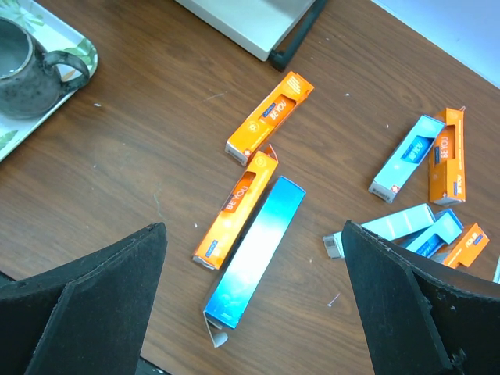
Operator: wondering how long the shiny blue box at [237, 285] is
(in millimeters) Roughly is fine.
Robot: At its longest, the shiny blue box at [237, 285] measures roughly 193 millimeters.
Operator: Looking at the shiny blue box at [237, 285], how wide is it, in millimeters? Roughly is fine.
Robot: The real width of the shiny blue box at [237, 285] is roughly 40 millimeters.
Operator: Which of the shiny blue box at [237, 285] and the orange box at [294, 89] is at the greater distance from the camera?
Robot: Between the shiny blue box at [237, 285] and the orange box at [294, 89], the more distant from the lens is the orange box.
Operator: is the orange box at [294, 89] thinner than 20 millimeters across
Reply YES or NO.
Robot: NO
